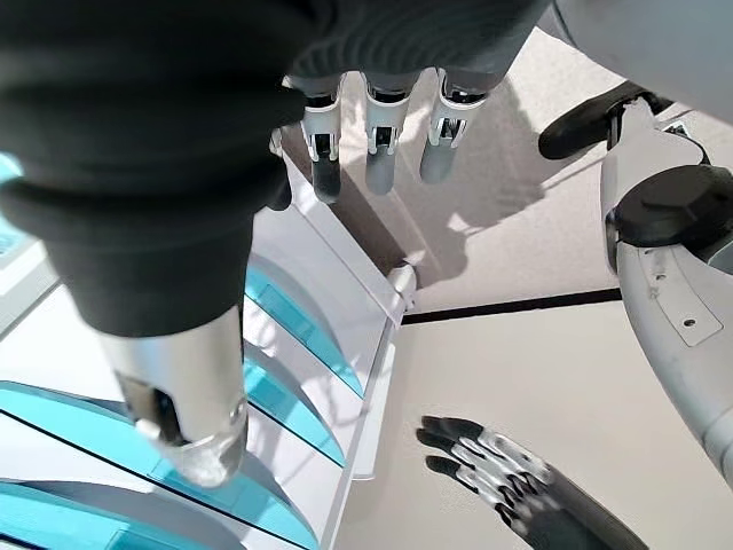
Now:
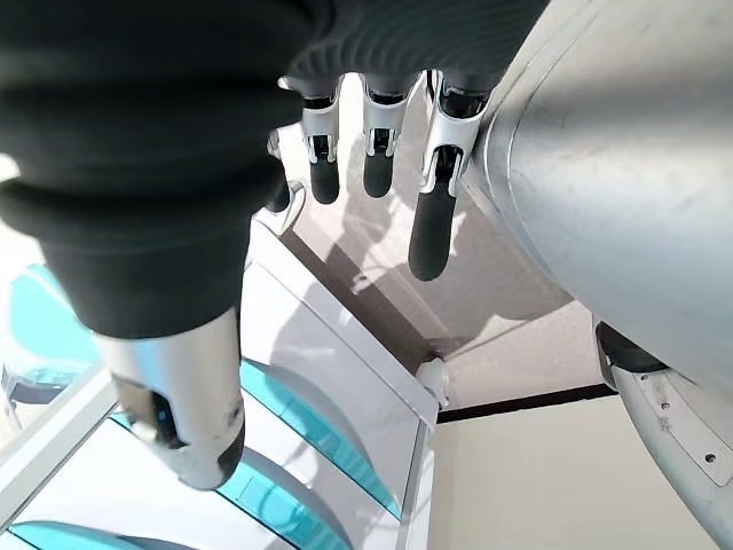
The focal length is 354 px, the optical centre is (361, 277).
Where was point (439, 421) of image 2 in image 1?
[403, 322]
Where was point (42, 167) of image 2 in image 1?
on the gripper
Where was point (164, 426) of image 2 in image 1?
on the gripper
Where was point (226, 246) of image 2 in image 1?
on the gripper
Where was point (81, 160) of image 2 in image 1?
on the gripper
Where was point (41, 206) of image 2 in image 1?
on the gripper
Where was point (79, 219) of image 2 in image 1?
on the gripper
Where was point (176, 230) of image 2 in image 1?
on the gripper
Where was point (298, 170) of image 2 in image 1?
hidden
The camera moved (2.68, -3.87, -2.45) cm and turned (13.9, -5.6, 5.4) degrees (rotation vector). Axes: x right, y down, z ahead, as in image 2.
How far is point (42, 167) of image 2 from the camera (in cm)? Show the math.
In image 1: it moves with the camera, so can't triangulate
Estimated depth ≈ 4.3 cm
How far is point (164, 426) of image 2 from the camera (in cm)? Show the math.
In image 1: it moves with the camera, so can't triangulate
Estimated depth ≈ 6.4 cm
